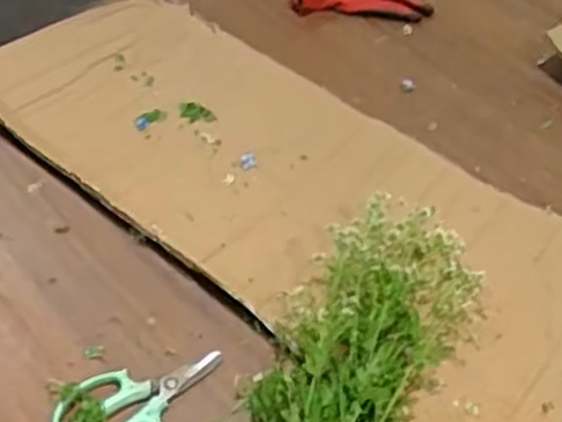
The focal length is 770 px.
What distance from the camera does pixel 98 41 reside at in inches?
37.67

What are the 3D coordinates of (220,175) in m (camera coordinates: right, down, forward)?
(-0.067, -0.040, 0.849)

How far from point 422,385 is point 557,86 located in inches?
21.87

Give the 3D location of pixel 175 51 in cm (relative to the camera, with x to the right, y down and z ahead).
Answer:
(-13.5, -20.3, 97.4)

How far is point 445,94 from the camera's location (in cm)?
101.3

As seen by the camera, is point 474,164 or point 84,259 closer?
point 84,259

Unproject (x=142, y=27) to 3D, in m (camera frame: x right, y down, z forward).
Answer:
(-0.178, -0.237, 0.986)

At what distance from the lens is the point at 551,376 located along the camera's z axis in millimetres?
716

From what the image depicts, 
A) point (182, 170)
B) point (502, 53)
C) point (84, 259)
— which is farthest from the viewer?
point (502, 53)

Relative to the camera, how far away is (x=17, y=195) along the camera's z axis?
0.82 meters

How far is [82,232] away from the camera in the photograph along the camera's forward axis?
2.591 ft

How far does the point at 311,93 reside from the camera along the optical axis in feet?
3.13

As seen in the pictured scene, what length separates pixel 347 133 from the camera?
0.90 metres

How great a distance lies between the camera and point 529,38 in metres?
1.15

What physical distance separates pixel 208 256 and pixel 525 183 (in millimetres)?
420

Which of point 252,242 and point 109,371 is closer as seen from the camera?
point 109,371

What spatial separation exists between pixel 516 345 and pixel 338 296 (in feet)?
0.64

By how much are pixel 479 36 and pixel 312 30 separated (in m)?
0.25

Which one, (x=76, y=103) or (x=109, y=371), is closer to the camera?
(x=109, y=371)

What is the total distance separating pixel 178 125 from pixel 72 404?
363 mm

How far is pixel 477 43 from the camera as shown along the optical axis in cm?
111.5

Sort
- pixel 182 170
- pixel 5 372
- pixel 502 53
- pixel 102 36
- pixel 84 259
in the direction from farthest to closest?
pixel 502 53 → pixel 102 36 → pixel 182 170 → pixel 84 259 → pixel 5 372

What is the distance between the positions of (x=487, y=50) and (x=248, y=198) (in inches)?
18.89
